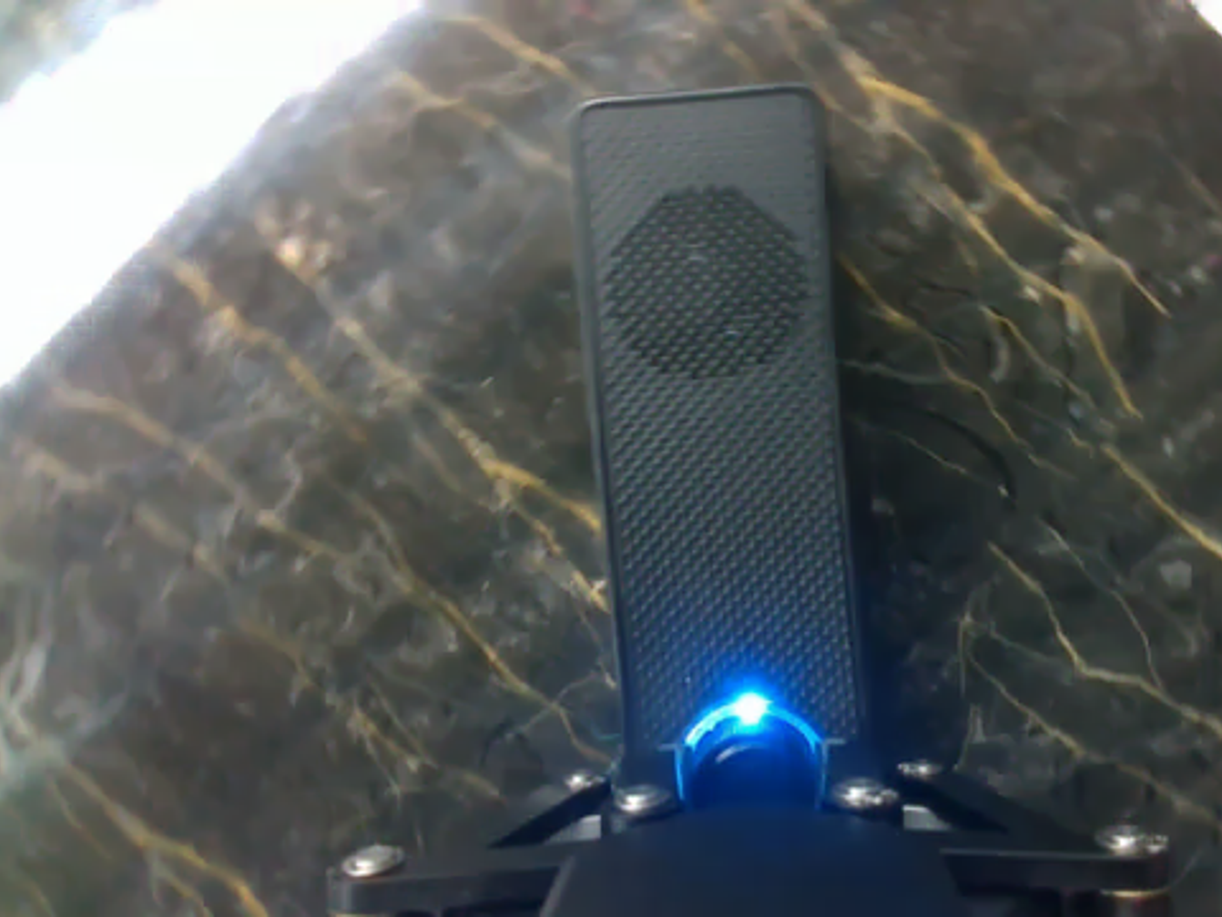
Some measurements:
Looking at the speaker, how wide is it?

0.055 meters

wondering how long the speaker is

0.135 meters

Please report the distance between the lens and the speaker.

0.256 meters

